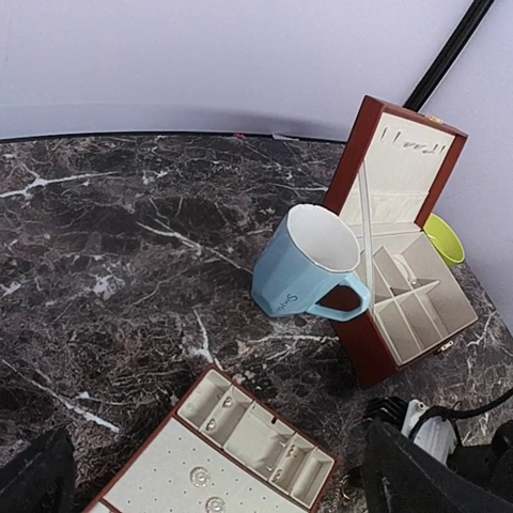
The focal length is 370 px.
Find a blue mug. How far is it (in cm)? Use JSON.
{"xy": [313, 269], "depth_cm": 31.0}
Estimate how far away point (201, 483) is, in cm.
24.7
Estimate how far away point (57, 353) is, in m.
0.30
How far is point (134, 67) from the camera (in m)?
0.45
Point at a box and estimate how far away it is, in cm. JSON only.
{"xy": [221, 454], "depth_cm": 26.8}
